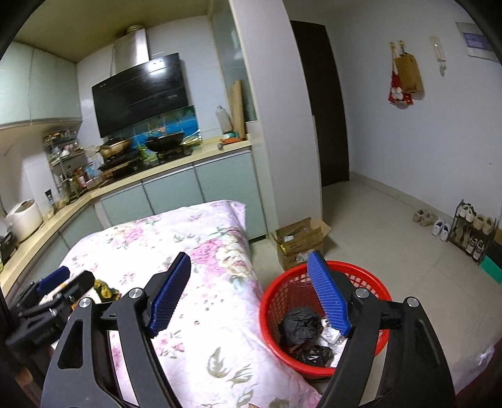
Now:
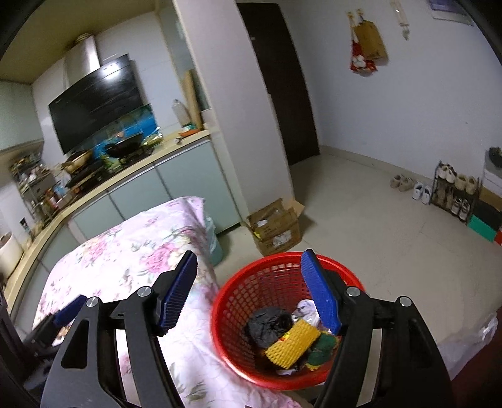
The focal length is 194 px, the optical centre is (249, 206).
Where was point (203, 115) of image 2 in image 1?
[247, 126]
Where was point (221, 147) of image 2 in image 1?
[262, 159]
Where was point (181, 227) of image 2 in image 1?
[228, 226]
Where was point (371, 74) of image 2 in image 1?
[407, 107]
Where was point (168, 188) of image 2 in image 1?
[203, 190]
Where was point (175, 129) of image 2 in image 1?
[215, 134]
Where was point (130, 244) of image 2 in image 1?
[172, 234]
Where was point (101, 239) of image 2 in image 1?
[136, 225]
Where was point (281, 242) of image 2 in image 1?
[304, 259]
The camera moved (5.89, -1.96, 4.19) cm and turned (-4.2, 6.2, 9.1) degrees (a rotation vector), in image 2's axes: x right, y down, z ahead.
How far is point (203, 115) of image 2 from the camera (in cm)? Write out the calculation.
In image 1: (247, 126)
Lens distortion: too large to triangulate
Depth by eye ≈ 104.6 cm
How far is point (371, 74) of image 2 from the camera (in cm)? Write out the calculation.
In image 1: (407, 107)
Lens distortion: too large to triangulate
Depth by eye ≈ 110.2 cm
